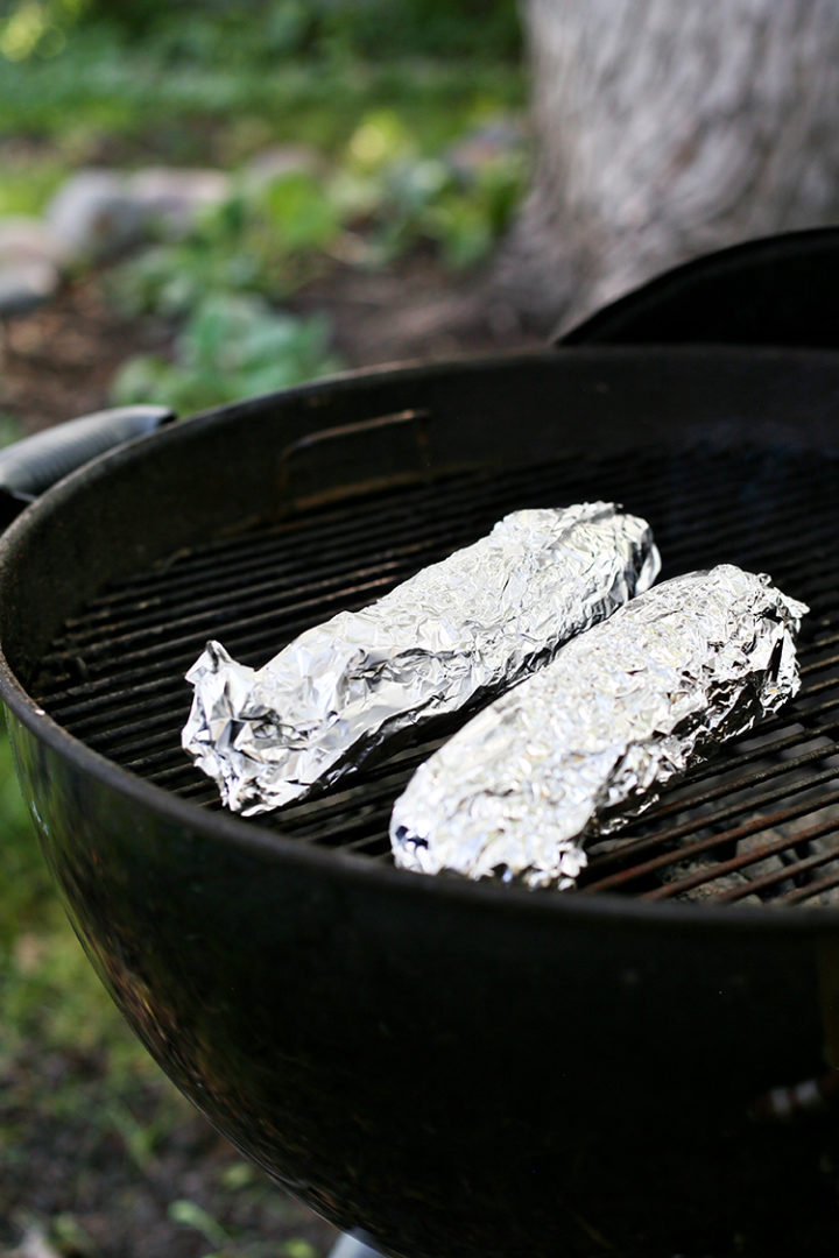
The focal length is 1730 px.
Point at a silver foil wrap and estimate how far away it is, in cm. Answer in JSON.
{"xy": [413, 654], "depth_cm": 78.4}
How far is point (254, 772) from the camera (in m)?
0.758
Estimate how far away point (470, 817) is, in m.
0.734
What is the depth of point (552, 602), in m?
0.817
